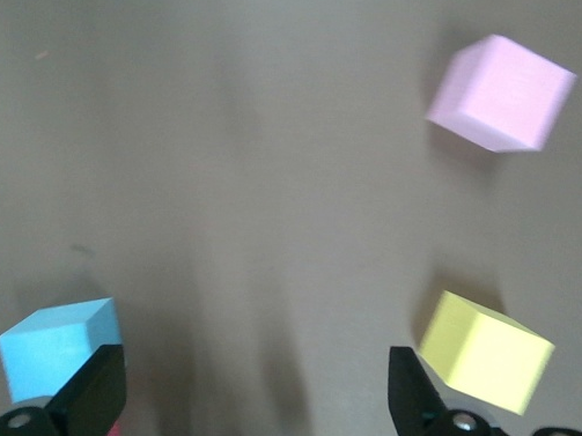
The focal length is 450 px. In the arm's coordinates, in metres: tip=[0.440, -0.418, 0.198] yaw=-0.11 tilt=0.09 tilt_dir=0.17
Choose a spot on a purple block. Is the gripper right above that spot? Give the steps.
Purple block: at (501, 96)
Spot straight below the gripper: (252, 262)
Gap right in the image ≈ 0.178 m
Gap up in the image ≈ 0.125 m
Image right, in the arm's axes = (cos(yaw), sin(yaw)) = (cos(-0.11), sin(-0.11)) = (0.994, -0.110)
Image up, in the arm's axes = (-sin(yaw), cos(yaw)) = (0.110, 0.994)
Move = gap right × image right + gap up × image up = 0.178 × (0.994, -0.110) + 0.125 × (0.110, 0.994) = (0.191, 0.105) m
New position = tip + move = (0.440, -0.418) + (0.191, 0.105) = (0.631, -0.313) m
Length of the move = √(0.191² + 0.105²) = 0.218 m
Lined up (within 0.02 m)? 0.218 ≥ 0.02, so no
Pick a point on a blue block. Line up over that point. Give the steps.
Blue block: at (43, 350)
Spot straight below the gripper: (252, 262)
Gap right in the image ≈ -0.141 m
Gap up in the image ≈ -0.044 m
Image right, in the arm's axes = (cos(yaw), sin(yaw)) = (cos(-0.11), sin(-0.11)) = (0.994, -0.110)
Image up, in the arm's axes = (-sin(yaw), cos(yaw)) = (0.110, 0.994)
Move = gap right × image right + gap up × image up = -0.141 × (0.994, -0.110) + (-0.044) × (0.110, 0.994) = (-0.145, -0.028) m
New position = tip + move = (0.440, -0.418) + (-0.145, -0.028) = (0.295, -0.446) m
Length of the move = √((-0.145)² + (-0.028)²) = 0.148 m
Lined up already (within 0.02 m)? 0.148 ≥ 0.02, so no
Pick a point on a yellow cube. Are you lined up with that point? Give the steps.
Yellow cube: at (491, 359)
Spot straight below the gripper: (252, 262)
Gap right in the image ≈ 0.173 m
Gap up in the image ≈ -0.065 m
Image right, in the arm's axes = (cos(yaw), sin(yaw)) = (cos(-0.11), sin(-0.11)) = (0.994, -0.110)
Image up, in the arm's axes = (-sin(yaw), cos(yaw)) = (0.110, 0.994)
Move = gap right × image right + gap up × image up = 0.173 × (0.994, -0.110) + (-0.065) × (0.110, 0.994) = (0.165, -0.084) m
New position = tip + move = (0.440, -0.418) + (0.165, -0.084) = (0.605, -0.502) m
Length of the move = √(0.165² + (-0.084)²) = 0.185 m
Lined up (within 0.02 m)? 0.185 ≥ 0.02, so no
